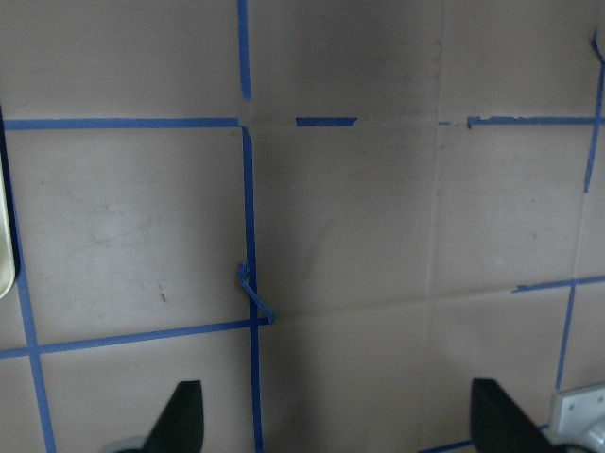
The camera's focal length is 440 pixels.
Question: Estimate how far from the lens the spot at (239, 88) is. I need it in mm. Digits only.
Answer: 470

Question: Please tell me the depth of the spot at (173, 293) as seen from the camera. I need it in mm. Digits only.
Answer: 500

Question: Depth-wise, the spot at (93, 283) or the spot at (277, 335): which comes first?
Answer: spot at (93, 283)

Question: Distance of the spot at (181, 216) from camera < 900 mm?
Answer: Yes

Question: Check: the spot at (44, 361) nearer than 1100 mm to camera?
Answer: Yes

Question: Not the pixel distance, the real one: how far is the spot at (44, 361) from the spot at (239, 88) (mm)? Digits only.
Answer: 368

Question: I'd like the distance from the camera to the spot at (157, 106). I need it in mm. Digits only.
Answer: 452

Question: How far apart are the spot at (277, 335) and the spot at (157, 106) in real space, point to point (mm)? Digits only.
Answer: 302

